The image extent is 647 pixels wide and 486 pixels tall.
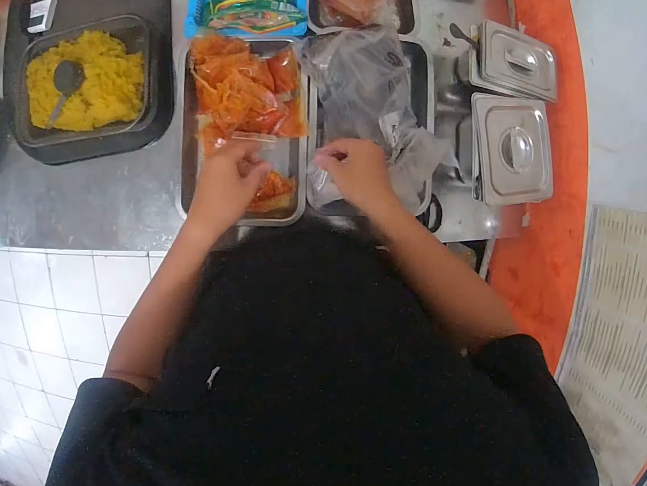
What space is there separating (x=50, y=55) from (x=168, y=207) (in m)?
0.379

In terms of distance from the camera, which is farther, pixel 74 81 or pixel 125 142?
pixel 125 142

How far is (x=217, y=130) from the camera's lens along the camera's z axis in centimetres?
53.2

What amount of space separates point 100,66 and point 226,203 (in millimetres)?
354

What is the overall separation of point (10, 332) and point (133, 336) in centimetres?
201.7

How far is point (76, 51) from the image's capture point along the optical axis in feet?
1.425

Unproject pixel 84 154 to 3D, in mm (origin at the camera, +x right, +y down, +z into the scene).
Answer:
(-432, -151, 513)

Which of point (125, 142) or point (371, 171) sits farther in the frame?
point (125, 142)

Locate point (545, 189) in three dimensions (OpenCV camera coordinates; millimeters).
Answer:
(406, -84, 538)

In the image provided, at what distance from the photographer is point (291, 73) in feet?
1.712

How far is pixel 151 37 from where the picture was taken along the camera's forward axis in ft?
1.557

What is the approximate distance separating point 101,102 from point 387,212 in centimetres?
48.1

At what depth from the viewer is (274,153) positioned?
56.9 cm

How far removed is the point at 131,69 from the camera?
47.5 cm

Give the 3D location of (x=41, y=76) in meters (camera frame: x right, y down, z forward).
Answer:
(-0.524, -0.297, 0.439)

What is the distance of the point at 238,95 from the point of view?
47.8 centimetres

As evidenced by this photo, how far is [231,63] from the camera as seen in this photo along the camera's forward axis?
0.480 metres

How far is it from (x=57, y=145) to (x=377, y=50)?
591 mm

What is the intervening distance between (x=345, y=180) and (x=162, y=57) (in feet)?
1.265

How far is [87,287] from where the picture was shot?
141.3 centimetres
